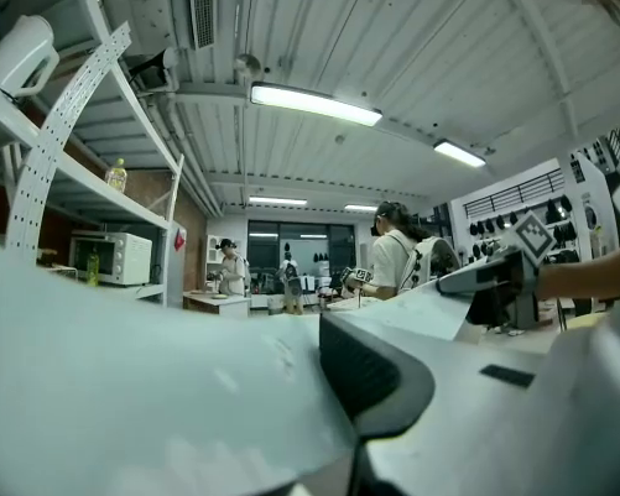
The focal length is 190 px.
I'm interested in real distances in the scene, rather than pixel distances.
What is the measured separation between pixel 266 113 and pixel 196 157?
1.537m

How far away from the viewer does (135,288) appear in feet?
2.422

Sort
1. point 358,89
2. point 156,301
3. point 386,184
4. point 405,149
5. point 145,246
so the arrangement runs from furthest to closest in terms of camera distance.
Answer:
point 386,184
point 405,149
point 358,89
point 156,301
point 145,246

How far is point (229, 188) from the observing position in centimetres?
372.1

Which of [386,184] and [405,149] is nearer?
[405,149]

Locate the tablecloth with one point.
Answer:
(92, 370)

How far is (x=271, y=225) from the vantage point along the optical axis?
15.062ft

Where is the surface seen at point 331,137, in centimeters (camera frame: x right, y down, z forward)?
(30.3, -151.6, 230.0)

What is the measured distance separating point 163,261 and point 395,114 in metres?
2.729

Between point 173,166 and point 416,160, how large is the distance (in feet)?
11.236

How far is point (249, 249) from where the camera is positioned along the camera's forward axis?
4.468 meters

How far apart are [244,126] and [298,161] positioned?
111.4 cm

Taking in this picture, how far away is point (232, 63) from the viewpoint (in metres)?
1.111

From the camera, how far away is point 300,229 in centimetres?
468.8

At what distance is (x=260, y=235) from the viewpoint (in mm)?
4541

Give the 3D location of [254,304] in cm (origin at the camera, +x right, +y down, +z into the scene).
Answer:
(-144.0, 151.1, 472.5)

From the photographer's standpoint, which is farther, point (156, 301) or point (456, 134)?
point (456, 134)

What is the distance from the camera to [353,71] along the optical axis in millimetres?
1266
